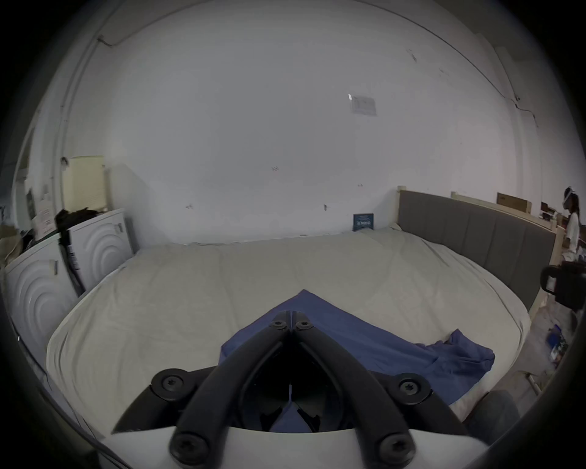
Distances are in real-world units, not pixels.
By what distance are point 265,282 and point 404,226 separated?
103.5cm

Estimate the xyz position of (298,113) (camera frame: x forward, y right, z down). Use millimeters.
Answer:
(984, 31, -817)

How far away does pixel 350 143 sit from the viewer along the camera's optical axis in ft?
3.533

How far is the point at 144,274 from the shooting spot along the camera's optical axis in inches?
25.21

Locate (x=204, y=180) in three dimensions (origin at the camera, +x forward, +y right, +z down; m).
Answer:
(1.054, -0.607, -0.375)

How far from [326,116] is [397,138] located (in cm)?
60.8

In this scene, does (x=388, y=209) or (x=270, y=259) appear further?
(x=388, y=209)

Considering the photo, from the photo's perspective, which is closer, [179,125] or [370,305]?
[370,305]

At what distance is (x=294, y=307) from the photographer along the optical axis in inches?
19.31

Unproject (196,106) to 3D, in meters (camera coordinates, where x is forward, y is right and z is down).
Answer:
(0.877, -0.679, -0.905)

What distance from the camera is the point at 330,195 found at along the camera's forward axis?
117.7cm

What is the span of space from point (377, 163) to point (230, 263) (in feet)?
3.934

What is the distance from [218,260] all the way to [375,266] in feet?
2.414

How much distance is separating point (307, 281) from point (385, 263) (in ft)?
1.215

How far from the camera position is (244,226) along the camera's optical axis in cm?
117.7

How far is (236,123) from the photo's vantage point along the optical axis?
963 mm

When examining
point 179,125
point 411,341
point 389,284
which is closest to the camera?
point 411,341

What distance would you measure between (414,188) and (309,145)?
0.966 metres

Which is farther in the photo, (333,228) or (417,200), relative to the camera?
(333,228)

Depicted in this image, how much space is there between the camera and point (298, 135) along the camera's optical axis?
1033mm

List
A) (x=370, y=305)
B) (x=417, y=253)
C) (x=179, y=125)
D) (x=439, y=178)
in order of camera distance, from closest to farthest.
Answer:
(x=370, y=305)
(x=417, y=253)
(x=179, y=125)
(x=439, y=178)

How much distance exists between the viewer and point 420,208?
91.4 cm

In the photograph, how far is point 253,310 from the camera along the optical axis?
48.2cm
